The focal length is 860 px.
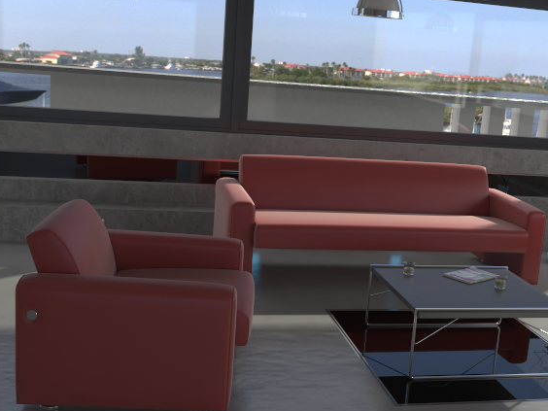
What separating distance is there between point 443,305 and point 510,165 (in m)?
3.87

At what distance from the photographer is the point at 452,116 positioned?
27.7ft

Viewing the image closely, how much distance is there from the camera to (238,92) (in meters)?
7.95

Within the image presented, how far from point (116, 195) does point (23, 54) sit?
55.7 inches

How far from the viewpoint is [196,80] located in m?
7.94

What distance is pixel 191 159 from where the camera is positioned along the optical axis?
312 inches

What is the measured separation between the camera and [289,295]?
253 inches

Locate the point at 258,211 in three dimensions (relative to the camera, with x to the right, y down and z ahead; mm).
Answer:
(-117, 47, 6937)

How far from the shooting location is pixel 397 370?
5.09 metres

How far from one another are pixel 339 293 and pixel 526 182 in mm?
3012

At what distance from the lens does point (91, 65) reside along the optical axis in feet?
25.4

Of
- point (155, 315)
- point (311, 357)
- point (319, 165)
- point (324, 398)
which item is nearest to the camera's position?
point (155, 315)

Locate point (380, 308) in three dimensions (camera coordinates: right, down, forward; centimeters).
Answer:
(78, 76, 626)

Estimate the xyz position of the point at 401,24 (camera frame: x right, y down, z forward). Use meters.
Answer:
(1.21, -1.72, 8.16)

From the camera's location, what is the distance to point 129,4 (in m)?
7.70

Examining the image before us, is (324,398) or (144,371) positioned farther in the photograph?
(324,398)

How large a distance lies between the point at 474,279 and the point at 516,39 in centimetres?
369

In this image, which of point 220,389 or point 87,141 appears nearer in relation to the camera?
point 220,389

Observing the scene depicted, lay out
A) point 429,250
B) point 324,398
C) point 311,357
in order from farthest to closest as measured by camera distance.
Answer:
point 429,250 > point 311,357 > point 324,398

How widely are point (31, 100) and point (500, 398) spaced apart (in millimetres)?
4918

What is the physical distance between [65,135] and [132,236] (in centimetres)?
281

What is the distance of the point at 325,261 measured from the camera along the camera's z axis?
7.46m

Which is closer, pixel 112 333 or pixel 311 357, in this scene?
pixel 112 333
